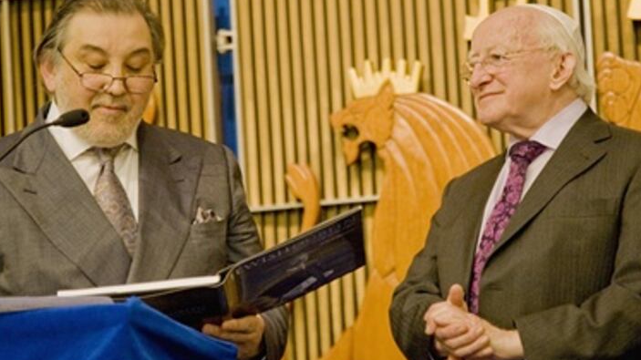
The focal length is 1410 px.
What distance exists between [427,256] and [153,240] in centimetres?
86

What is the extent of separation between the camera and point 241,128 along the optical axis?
16.0 ft

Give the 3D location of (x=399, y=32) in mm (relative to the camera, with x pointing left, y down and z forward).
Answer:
(-267, -497, 4750)

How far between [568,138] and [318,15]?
1.60 metres

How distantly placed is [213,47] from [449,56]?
86 cm

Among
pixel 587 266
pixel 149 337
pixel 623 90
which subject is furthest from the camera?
pixel 623 90

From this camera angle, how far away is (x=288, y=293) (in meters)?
2.88

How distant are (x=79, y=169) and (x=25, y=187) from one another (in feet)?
0.49

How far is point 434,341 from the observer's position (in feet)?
11.2

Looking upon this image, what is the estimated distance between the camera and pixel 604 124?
137 inches

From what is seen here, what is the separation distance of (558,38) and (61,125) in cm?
145

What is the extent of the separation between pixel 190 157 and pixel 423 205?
1458mm

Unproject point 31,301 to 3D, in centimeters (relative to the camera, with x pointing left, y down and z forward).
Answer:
(46, 19, 227)

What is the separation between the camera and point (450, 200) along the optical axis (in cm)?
369

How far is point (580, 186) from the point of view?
11.0ft

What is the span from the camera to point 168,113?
505 cm

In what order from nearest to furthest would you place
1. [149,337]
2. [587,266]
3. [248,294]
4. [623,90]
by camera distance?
[149,337] < [248,294] < [587,266] < [623,90]

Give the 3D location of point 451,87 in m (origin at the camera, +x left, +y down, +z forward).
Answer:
(-0.44, -0.31, 4.70)

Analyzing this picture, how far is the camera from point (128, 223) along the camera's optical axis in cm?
316

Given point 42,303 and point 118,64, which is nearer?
point 42,303

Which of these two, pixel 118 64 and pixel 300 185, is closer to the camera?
pixel 118 64

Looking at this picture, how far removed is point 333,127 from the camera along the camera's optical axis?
15.6ft

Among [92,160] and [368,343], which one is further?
[368,343]
